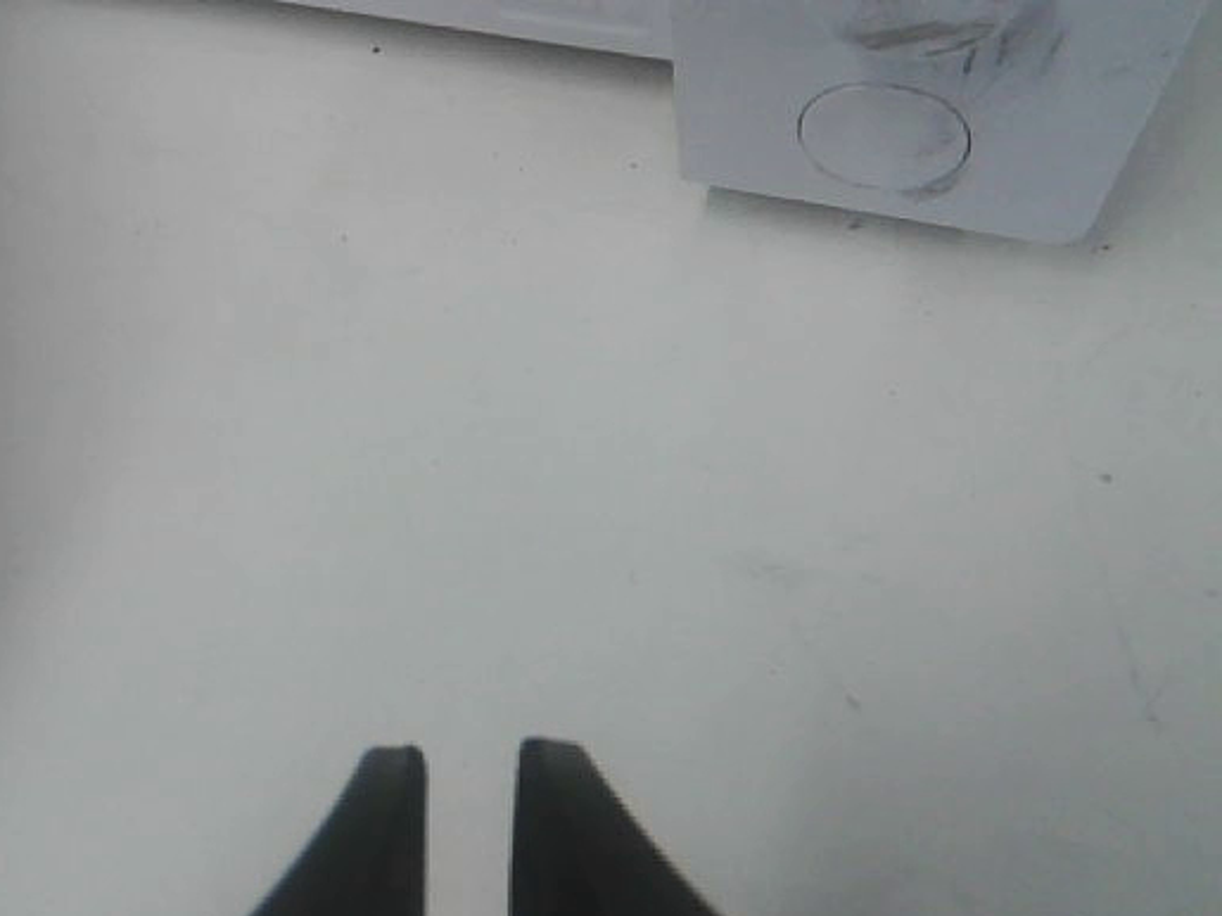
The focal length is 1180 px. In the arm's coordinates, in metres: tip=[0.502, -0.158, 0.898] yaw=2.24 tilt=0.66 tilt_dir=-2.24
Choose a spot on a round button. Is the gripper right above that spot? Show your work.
Round button: at (881, 136)
Going straight down, the gripper lands at: (569, 849)
Error right in the picture ≈ 0.074 m
Error up in the picture ≈ 0.150 m
Picture right, in the arm's axes = (cos(yaw), sin(yaw)) = (cos(2.24), sin(2.24)) = (-0.620, 0.784)
Picture up, in the arm's axes = (-sin(yaw), cos(yaw)) = (-0.784, -0.620)
Move = error right × picture right + error up × picture up = 0.074 × (-0.620, 0.784) + 0.150 × (-0.784, -0.620) = (-0.163, -0.035) m
Target = tip + move = (0.502, -0.158) + (-0.163, -0.035) = (0.339, -0.193) m
Distance to move = √((-0.163)² + (-0.035)²) = 0.167 m
Lined up (within 0.02 m)? 0.167 ≥ 0.02, so no
